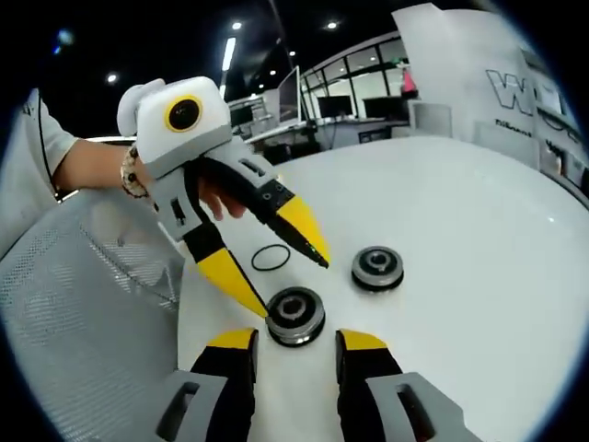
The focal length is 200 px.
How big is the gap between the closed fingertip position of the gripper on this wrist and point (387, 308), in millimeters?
65

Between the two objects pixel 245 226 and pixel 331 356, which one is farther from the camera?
pixel 245 226

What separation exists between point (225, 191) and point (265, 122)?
455.6cm

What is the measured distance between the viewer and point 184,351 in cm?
12.4

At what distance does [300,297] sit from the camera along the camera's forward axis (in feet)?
0.429

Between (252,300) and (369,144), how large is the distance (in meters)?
0.741

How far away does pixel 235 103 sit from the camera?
4.082m

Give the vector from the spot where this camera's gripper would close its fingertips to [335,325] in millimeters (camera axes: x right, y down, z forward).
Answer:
(24, 3, 2)

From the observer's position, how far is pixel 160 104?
76mm

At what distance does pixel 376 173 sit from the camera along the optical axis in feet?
1.193

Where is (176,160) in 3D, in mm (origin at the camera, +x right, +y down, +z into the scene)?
(-87, -54, 114)

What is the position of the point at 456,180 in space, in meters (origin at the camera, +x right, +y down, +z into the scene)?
(0.316, -0.109, 0.280)

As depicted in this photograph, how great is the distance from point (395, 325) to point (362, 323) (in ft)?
0.081

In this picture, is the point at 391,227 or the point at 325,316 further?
the point at 391,227

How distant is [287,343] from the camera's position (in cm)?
11.6

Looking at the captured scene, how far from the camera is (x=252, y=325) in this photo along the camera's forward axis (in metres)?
0.141

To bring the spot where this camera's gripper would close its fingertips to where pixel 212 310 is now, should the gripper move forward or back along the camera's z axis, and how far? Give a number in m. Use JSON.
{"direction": "forward", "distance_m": 0.034}

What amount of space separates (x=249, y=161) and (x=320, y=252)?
0.087 meters

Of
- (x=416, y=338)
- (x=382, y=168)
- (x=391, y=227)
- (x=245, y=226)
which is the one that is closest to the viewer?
(x=416, y=338)

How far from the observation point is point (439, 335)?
9.5 centimetres

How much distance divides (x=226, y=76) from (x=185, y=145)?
15.532ft

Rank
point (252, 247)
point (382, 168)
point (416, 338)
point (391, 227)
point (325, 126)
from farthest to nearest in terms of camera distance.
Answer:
point (325, 126) > point (382, 168) > point (252, 247) > point (391, 227) > point (416, 338)

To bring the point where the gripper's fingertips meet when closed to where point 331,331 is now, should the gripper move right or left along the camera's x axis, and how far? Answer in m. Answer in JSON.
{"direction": "right", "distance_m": 0.021}

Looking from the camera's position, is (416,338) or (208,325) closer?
(416,338)

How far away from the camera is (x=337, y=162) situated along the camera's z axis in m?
0.488

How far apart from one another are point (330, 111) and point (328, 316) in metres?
2.851

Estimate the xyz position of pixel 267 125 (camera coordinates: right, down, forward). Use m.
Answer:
(-0.680, -2.526, 3.933)
